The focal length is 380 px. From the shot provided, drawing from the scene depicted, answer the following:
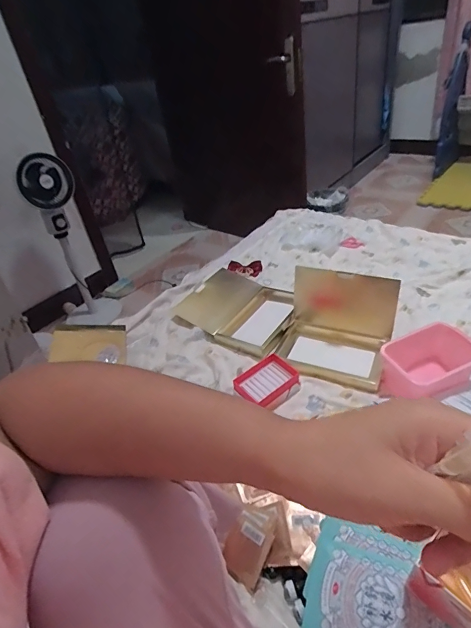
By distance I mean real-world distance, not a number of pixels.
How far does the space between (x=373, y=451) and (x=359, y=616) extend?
438 mm

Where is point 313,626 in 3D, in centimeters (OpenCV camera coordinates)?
(9.5, 37.7, 46.4)

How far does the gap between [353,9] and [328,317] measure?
229.3 cm

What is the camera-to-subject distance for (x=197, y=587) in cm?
25.1

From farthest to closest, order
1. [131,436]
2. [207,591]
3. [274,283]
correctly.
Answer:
[274,283]
[207,591]
[131,436]

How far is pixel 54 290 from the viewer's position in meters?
1.749

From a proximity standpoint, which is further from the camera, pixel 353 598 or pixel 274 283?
pixel 274 283

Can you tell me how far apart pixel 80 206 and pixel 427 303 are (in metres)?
1.282

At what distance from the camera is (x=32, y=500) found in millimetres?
215

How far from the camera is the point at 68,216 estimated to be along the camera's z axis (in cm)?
145.7

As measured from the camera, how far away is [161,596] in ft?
0.733

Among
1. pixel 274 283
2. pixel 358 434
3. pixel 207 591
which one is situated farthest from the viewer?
pixel 274 283

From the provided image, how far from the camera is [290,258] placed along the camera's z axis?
45.24 inches

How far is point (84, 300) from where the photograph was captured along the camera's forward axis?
1.866 m

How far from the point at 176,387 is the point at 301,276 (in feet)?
2.155

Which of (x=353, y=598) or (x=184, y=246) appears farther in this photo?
(x=184, y=246)

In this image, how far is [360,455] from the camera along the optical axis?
0.161m

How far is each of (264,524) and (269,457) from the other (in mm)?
438

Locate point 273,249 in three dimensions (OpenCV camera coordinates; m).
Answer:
(0.117, -0.201, 1.194)

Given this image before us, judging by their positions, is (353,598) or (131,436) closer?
(131,436)

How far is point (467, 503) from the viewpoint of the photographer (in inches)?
5.67

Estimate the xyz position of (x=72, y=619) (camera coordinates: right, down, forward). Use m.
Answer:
(-0.087, 0.164, 0.206)

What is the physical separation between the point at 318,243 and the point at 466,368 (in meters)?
0.605
